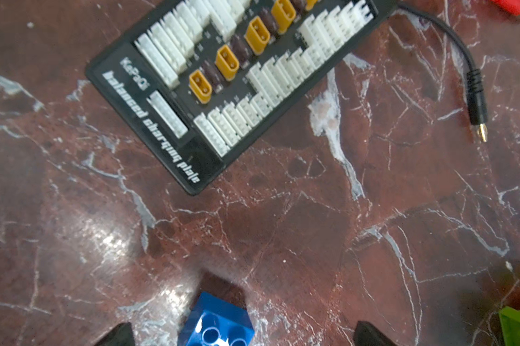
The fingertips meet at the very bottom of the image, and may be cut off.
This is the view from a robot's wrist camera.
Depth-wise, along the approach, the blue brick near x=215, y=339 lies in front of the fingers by 0.4 inches.
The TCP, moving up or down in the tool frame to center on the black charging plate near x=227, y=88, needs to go 3.3 inches up.
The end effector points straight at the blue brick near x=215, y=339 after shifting 0.5 inches to the left and 0.8 inches down.
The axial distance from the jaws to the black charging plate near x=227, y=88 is 2.3 inches.
